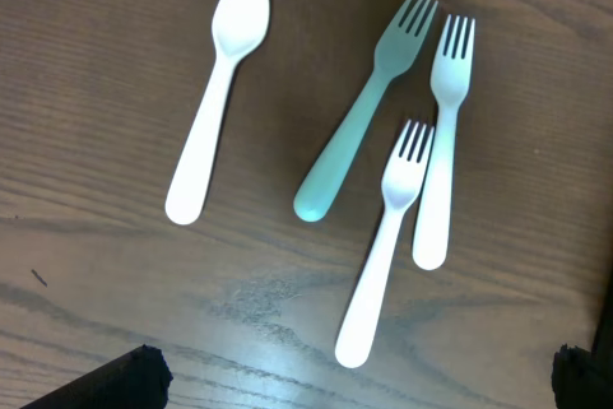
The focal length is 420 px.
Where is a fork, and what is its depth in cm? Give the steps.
Pixel: (402, 180)
Opposite edges: (349, 367), (419, 122)
Span in pixels = √((419 − 349)² + (367 − 122)²) = 255 px
Physical span ≈ 16.5 cm
Distance from the camera = focal length × physical span / span in pixels = 420 × 16.5 / 255 = 27.2 cm
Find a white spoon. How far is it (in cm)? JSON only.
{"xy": [241, 19], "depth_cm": 25.7}
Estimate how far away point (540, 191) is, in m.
0.277
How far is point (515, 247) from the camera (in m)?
0.276
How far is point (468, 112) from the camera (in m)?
0.274
